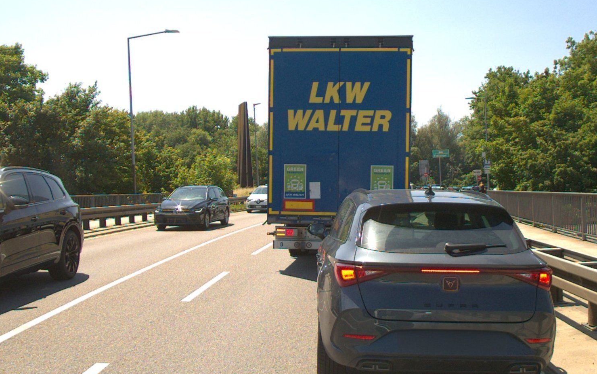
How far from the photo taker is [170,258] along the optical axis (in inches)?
527

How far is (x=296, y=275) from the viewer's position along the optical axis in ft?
37.0

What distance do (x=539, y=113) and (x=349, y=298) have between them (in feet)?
165

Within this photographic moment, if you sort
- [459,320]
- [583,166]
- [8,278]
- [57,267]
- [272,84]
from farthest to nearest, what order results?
[583,166]
[272,84]
[57,267]
[8,278]
[459,320]

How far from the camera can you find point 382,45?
11450 millimetres

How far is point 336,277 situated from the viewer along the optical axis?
183 inches

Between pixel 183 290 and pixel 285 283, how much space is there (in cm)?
165

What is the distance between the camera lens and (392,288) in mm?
4308

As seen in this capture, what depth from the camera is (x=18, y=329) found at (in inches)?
269

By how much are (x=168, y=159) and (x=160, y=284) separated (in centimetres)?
3809

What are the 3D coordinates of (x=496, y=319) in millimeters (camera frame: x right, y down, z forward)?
(1267, 807, 4151)

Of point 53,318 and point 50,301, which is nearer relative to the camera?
point 53,318

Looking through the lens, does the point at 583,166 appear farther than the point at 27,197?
Yes

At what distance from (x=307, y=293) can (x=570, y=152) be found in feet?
122

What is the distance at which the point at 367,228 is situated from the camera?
462cm

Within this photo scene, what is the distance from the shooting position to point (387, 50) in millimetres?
11422

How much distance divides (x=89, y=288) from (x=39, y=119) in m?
23.1

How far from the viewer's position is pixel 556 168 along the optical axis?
133ft

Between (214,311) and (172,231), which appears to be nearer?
(214,311)

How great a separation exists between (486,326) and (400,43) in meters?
8.00

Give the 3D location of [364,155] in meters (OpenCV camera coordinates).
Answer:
(1.17, -0.53, 11.47)

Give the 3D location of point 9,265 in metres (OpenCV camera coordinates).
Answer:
(-3.67, 0.94, 8.33)

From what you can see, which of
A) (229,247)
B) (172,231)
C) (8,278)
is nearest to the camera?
(8,278)
